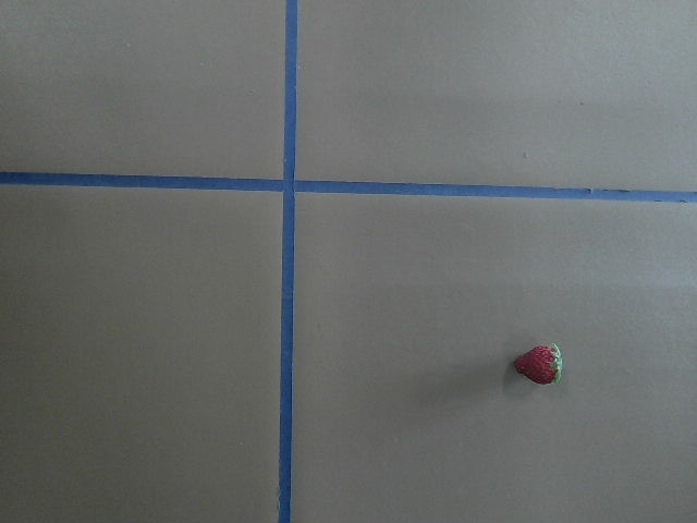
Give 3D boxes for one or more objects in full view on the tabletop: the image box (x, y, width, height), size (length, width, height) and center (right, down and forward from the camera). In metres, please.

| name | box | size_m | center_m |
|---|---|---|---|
| red strawberry | [514, 343, 48, 42] | [0.032, 0.028, 0.031] | [0.158, 0.085, 0.423] |

